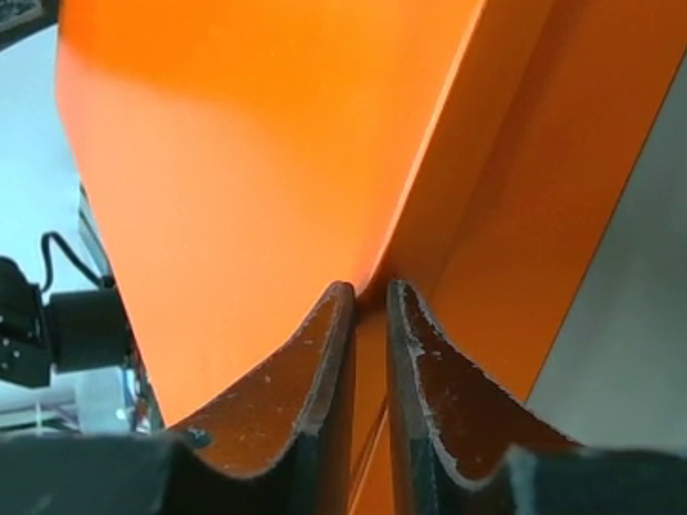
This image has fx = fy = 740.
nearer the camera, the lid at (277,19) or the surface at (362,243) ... The surface at (362,243).
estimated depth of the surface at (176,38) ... 24.5 centimeters.
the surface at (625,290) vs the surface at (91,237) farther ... The surface at (91,237).
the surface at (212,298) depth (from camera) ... 22.3 centimeters.
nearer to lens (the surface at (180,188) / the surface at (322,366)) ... The surface at (322,366).
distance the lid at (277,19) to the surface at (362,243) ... 6.6 centimeters.
